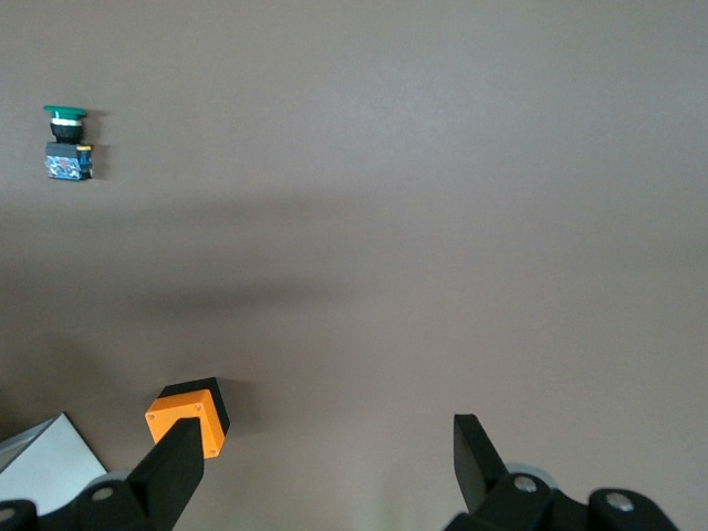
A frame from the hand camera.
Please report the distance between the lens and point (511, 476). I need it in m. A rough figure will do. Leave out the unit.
0.11
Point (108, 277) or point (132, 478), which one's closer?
point (132, 478)
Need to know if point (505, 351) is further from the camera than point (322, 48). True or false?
True.
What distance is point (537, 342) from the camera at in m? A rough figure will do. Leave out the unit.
0.58
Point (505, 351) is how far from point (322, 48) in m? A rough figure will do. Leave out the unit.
0.45
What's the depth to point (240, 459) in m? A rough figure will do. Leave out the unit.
0.61
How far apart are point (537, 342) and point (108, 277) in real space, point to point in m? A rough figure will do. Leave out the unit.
0.57
